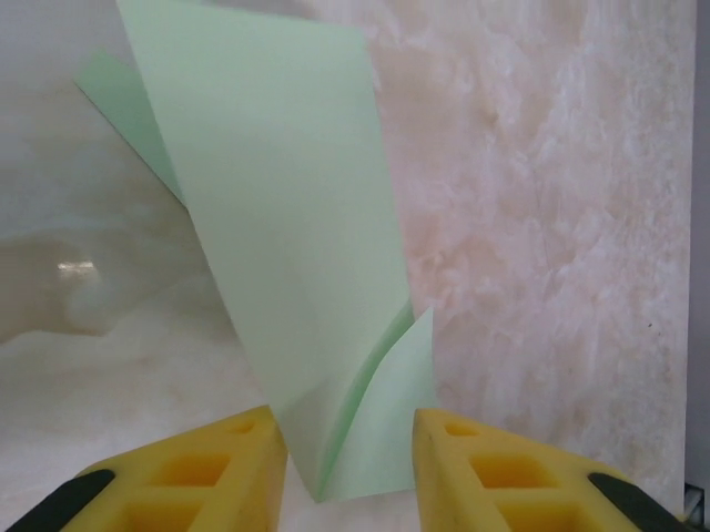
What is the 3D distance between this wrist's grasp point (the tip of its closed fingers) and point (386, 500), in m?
0.115

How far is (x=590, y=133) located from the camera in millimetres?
304

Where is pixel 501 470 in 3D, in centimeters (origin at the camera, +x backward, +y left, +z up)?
(-7.2, -2.6, -3.3)

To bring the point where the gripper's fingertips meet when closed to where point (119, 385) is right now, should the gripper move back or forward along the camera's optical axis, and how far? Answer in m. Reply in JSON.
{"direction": "forward", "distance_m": 0.026}

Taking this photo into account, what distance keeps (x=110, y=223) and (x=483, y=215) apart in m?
0.173

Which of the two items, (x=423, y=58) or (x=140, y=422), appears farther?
(x=423, y=58)

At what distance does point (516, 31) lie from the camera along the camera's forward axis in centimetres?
24.2

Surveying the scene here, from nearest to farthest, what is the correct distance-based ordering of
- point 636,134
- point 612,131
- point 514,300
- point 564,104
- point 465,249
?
1. point 465,249
2. point 514,300
3. point 564,104
4. point 612,131
5. point 636,134

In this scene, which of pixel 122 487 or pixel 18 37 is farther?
pixel 18 37

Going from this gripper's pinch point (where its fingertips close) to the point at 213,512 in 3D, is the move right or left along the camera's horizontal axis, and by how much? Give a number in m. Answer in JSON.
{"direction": "left", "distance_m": 0.018}

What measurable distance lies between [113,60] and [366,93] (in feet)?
0.305

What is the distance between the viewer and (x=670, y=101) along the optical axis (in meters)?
0.414

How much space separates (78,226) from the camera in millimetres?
113

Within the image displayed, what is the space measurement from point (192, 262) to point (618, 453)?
379mm

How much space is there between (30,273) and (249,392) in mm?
72

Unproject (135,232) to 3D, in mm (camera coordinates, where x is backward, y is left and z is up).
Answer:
(-122, 60, 11)

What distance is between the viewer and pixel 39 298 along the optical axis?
0.108m

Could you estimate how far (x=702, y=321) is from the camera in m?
0.489

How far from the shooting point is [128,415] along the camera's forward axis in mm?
122

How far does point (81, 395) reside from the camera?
4.51 inches

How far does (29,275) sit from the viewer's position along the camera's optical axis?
4.20 inches

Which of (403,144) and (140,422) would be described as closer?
(140,422)

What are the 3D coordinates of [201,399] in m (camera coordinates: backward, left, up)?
(-0.135, 0.045, -0.040)

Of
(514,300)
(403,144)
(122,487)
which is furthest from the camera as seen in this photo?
(514,300)

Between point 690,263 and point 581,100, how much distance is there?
314 millimetres

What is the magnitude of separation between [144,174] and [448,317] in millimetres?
146

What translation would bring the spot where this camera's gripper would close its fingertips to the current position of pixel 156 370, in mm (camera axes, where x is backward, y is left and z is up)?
(-33, 56, 5)
